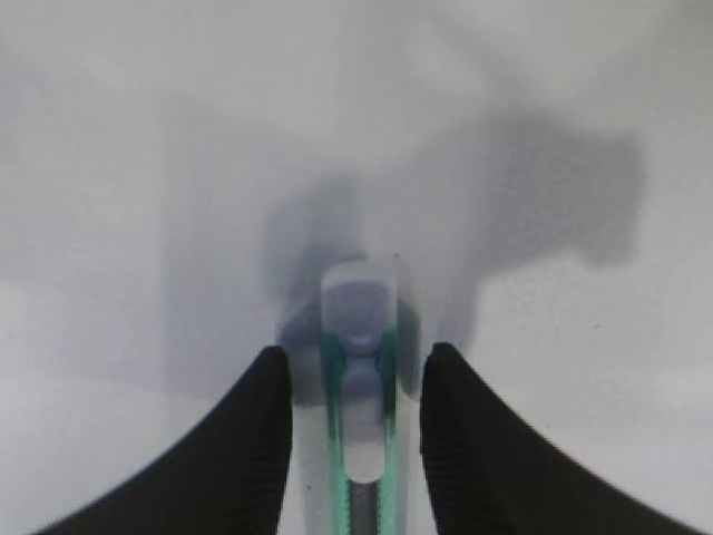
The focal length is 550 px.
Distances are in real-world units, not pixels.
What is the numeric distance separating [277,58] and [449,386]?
6.7 centimetres

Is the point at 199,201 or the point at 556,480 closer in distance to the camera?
the point at 556,480

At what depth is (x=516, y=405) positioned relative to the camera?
130 millimetres

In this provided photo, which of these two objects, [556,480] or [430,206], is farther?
[430,206]

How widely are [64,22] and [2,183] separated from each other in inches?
1.32

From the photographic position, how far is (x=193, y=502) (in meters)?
0.065

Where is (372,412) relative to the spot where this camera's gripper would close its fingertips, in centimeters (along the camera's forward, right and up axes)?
(-0.7, 0.4, -0.9)

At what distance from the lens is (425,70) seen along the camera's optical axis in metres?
0.104

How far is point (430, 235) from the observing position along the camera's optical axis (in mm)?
115

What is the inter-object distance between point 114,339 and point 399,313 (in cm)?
6.2

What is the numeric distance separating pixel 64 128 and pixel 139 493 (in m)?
0.071

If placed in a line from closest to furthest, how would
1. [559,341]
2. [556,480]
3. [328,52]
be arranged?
1. [556,480]
2. [328,52]
3. [559,341]

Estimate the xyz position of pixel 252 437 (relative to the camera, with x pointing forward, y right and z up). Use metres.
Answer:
(0.082, -0.016, -0.028)

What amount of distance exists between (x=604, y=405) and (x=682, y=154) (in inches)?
2.35

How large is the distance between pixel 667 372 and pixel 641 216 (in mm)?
40

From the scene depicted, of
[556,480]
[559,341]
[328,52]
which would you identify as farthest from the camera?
[559,341]

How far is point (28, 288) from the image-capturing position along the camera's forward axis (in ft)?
0.377

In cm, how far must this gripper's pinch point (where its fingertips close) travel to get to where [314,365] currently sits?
0.9

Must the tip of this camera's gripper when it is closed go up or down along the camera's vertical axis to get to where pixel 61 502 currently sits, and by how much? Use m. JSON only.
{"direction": "down", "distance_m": 0.036}

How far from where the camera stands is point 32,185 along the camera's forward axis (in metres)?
0.108

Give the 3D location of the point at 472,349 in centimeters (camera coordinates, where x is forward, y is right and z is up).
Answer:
(12.4, 2.6, -2.3)

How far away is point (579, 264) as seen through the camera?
0.119 m

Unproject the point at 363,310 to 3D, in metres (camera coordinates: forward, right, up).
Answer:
(0.109, 0.001, -0.013)

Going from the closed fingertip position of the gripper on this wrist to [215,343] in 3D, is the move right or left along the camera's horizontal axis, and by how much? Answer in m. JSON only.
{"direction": "left", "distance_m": 0.030}

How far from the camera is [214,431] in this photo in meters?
0.083

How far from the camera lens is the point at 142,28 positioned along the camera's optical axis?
100mm
